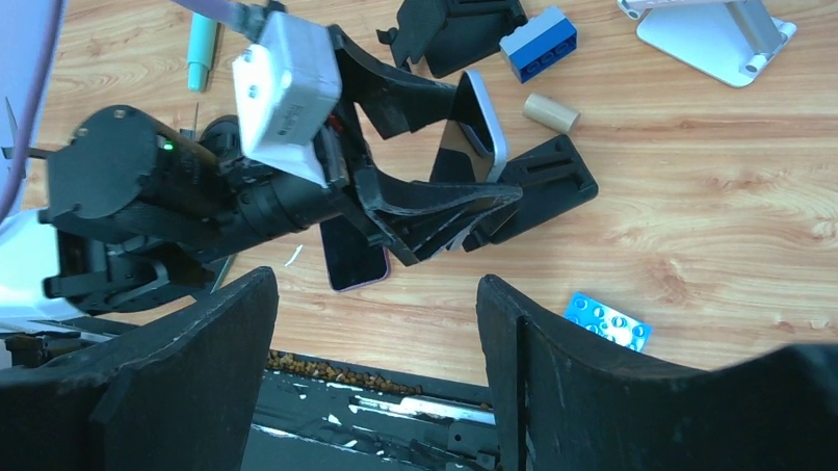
(1) Measuring the gap starting at the wooden cylinder @ column 551, row 113 and ending at the gripper, which direction would the ruler point, from the camera's view, right or left?
Solution: left
(2) Which thirds line would the wooden cylinder @ column 551, row 113 have to cross the centre of the frame to reach: right or left?
Solution: left
